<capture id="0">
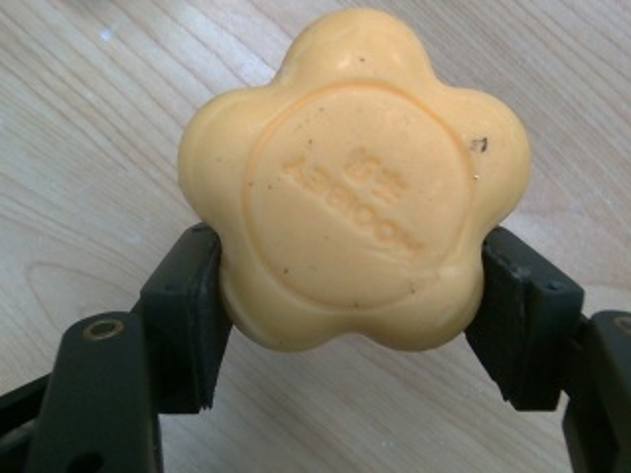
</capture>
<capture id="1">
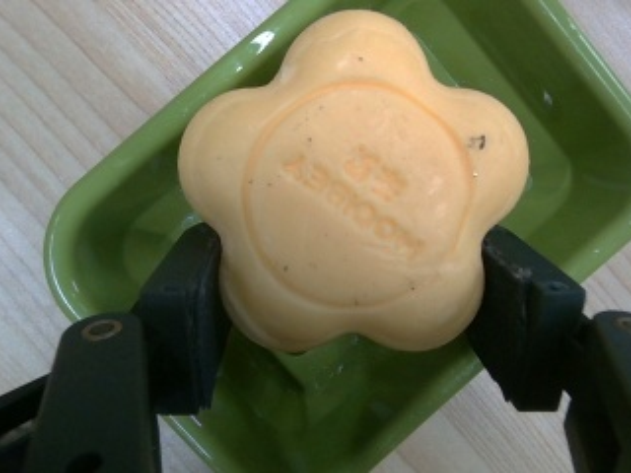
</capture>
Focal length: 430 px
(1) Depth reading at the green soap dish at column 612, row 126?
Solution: approx. 9.0 cm
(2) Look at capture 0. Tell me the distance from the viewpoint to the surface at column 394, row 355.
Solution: approx. 14.3 cm
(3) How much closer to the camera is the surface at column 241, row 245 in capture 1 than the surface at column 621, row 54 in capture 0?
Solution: 6.8 cm
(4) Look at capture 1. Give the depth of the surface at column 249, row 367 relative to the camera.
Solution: approx. 11.6 cm
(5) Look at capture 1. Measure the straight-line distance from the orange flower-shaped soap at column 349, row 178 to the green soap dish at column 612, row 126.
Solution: approx. 6.5 cm
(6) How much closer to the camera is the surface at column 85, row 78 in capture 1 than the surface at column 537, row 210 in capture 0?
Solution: 2.3 cm
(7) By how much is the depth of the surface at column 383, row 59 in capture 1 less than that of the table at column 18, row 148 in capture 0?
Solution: 6.8 cm
